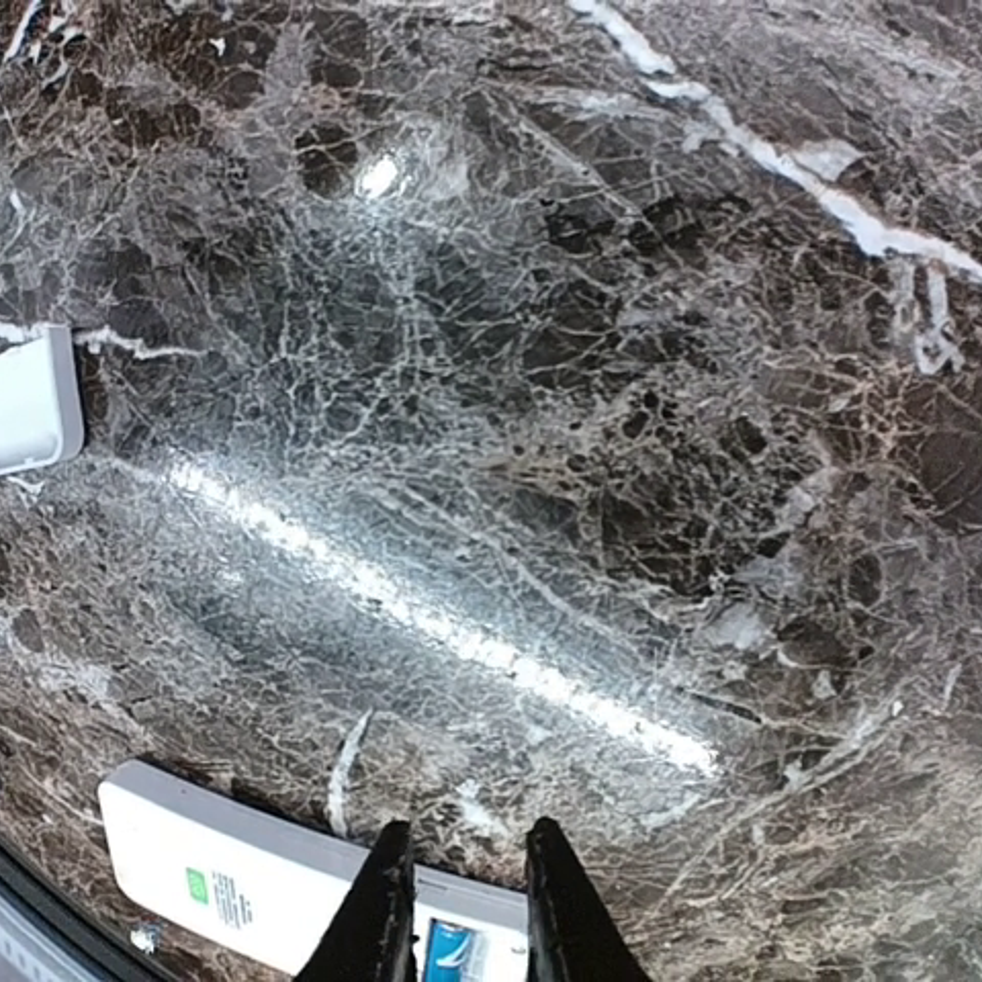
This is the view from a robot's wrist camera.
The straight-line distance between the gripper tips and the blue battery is 3.3 cm.
